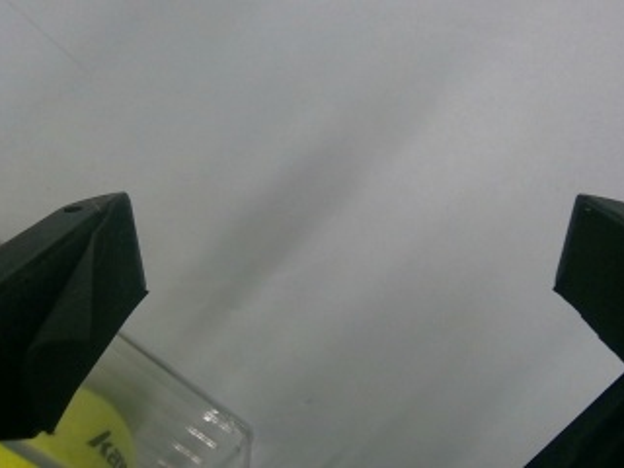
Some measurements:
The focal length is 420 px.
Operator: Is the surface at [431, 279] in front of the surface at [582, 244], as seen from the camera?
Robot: No
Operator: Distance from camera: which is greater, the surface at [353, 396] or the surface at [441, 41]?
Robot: The surface at [353, 396] is the more distant one.
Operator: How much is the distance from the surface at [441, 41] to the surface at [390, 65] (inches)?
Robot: That's roughly 0.9 inches.
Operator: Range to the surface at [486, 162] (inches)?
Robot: Looks like 7.1 inches.
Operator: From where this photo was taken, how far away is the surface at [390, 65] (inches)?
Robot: The camera is 6.6 inches from the surface at [390, 65].
